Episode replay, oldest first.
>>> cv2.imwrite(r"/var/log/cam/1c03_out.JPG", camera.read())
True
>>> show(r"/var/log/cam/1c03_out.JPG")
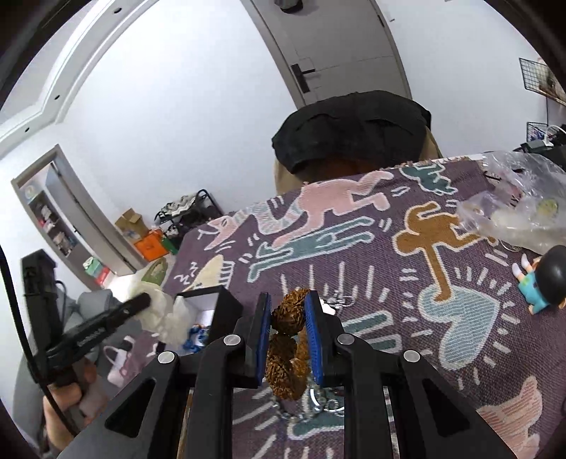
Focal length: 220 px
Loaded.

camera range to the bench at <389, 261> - 11.3 in
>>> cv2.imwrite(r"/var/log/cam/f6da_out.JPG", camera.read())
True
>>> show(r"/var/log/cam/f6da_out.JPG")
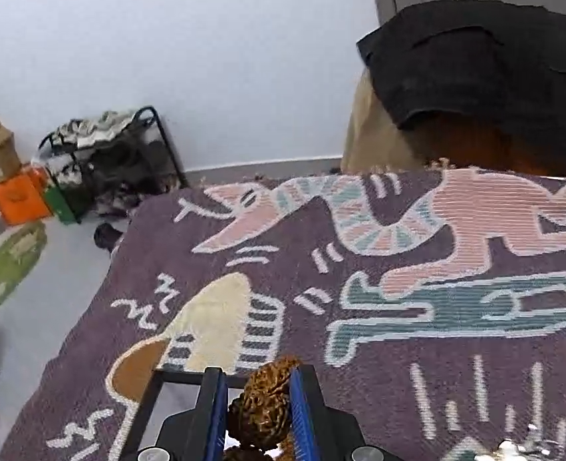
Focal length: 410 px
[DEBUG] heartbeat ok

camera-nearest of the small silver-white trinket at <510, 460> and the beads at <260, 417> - the beads
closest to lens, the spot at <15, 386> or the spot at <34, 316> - the spot at <15, 386>
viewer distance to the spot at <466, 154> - 22.1 in
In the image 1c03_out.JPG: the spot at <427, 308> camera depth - 8.3 in
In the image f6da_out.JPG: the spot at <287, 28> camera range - 58.2 in
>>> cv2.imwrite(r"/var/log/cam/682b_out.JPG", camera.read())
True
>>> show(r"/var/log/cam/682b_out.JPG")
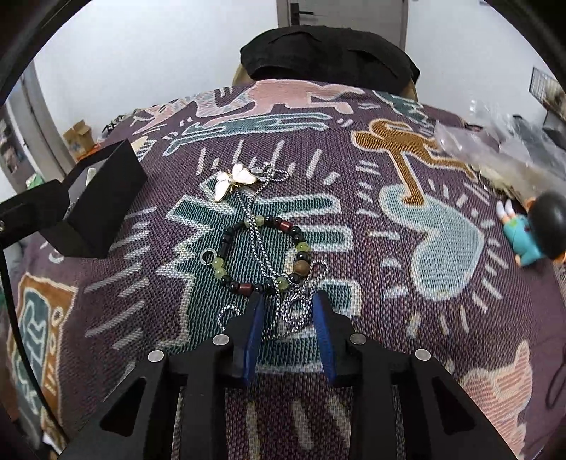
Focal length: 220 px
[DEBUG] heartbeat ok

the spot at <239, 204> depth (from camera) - 7.0 in
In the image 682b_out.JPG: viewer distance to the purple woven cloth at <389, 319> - 4.6 in
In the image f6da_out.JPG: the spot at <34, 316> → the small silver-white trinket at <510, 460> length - 72.5 in
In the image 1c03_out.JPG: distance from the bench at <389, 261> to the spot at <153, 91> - 80.2 in
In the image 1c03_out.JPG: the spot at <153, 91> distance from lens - 48.3 in
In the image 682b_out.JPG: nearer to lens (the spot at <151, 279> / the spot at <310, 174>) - the spot at <151, 279>
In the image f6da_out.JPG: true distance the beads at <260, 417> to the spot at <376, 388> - 7.2 in
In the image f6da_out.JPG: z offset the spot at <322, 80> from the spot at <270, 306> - 49.2 in
